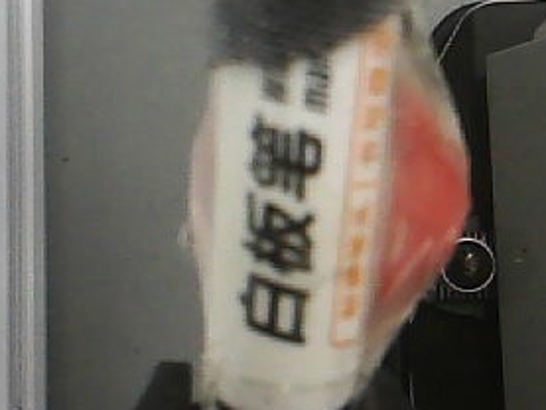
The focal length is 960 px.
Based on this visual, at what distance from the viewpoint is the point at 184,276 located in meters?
1.08

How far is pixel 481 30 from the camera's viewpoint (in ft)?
3.08

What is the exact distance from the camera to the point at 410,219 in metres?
0.10

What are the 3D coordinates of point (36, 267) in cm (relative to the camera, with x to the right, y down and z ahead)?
(-9.5, 2.5, 38.8)

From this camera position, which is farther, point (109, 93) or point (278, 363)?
point (109, 93)

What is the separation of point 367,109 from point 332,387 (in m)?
0.03

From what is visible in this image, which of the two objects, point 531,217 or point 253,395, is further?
point 531,217

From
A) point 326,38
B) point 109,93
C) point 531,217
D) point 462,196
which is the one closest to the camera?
point 326,38

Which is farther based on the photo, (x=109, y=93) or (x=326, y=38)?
(x=109, y=93)

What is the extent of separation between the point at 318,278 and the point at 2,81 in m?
0.32

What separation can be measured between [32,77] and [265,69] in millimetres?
326

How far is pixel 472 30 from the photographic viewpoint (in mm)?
944

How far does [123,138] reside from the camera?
110.9 centimetres

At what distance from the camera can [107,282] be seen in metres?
1.08

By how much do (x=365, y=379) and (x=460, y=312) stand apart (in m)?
0.83

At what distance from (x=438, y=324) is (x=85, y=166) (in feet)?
1.44

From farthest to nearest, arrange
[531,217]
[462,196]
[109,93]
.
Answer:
1. [109,93]
2. [531,217]
3. [462,196]

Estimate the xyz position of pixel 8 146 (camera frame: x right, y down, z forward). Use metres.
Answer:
(-0.104, -0.023, 0.382)

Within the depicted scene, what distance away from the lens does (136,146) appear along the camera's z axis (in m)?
1.11

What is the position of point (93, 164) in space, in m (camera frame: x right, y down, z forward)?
(-0.205, -0.046, 1.106)

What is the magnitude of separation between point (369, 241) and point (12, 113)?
31.6 centimetres

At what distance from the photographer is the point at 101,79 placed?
112.4 cm

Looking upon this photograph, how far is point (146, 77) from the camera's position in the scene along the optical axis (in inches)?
44.20
